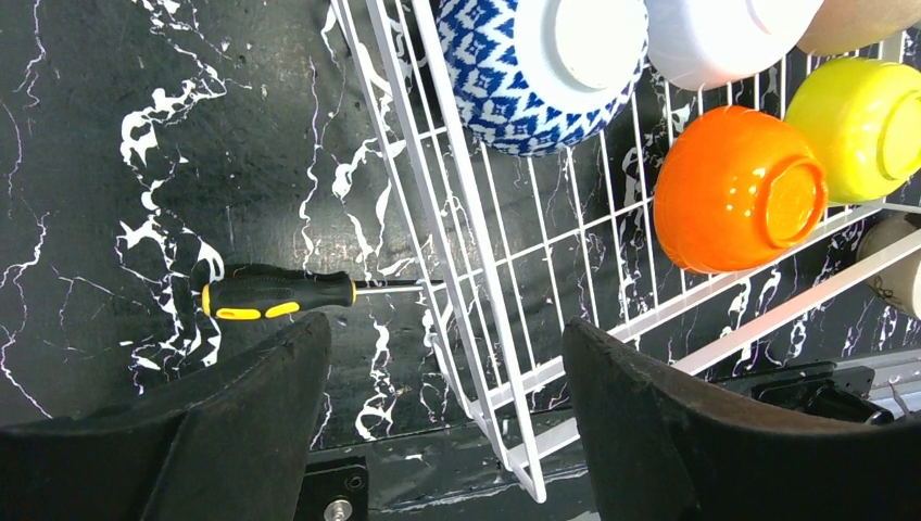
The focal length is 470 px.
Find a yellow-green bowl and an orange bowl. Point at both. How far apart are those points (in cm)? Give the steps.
Yellow-green bowl: at (855, 105), depth ≈ 30.7 cm
Orange bowl: at (740, 203), depth ≈ 27.7 cm
Offset across the image ≈ 11.8 cm
Depth offset = 30.7 - 27.7 = 3.0 cm
Distance = sqrt(offset across the image^2 + depth offset^2) = sqrt(11.8^2 + 3.0^2) = 12.2 cm
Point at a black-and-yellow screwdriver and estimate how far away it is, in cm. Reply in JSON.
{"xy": [248, 297], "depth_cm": 25.7}
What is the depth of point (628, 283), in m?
0.39
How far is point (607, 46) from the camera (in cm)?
20.8
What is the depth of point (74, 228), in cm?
23.9
